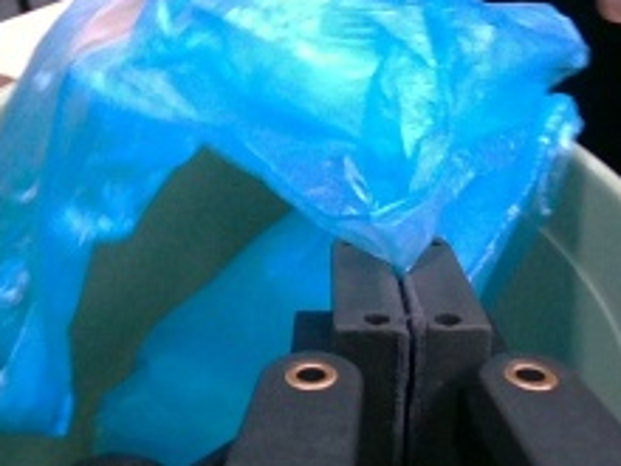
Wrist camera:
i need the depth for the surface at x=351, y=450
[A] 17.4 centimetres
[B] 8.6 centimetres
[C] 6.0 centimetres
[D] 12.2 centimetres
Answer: [C]
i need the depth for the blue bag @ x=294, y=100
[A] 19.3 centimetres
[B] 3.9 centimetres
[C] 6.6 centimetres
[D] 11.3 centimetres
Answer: [D]
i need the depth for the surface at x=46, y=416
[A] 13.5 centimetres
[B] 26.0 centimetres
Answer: [A]
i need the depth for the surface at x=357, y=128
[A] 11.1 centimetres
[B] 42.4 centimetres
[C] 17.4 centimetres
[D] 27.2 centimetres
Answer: [A]
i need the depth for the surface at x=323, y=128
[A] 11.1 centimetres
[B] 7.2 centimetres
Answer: [A]
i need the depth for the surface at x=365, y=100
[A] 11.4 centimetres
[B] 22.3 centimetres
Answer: [A]
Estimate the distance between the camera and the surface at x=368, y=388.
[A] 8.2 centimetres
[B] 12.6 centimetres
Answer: [A]
